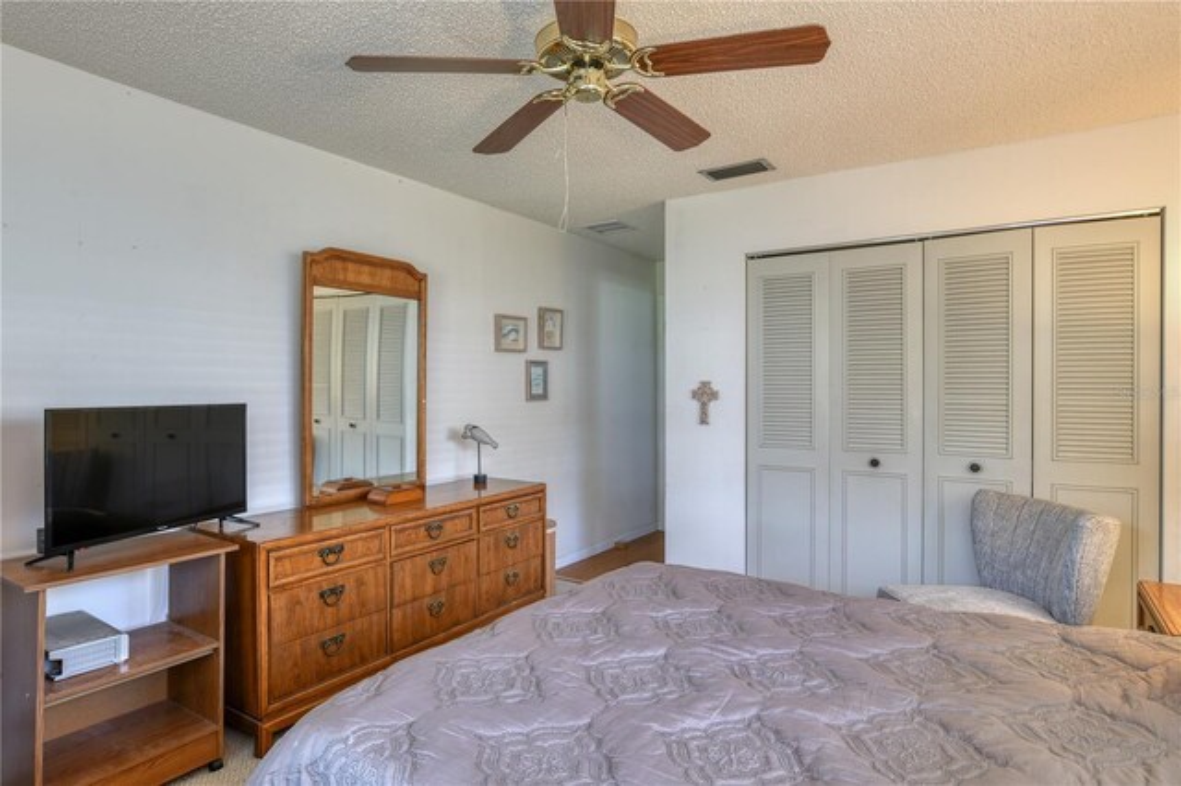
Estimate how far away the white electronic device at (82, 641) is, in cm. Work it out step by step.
Edges: (44, 645), (129, 645)
Physical span ≈ 26.7 cm
Span in pixels = 129 - 44 = 85 px
Focal length ≈ 640 px
Depth = focal length × physical span / span in pixels = 640 × 26.7 / 85 = 201.0 cm
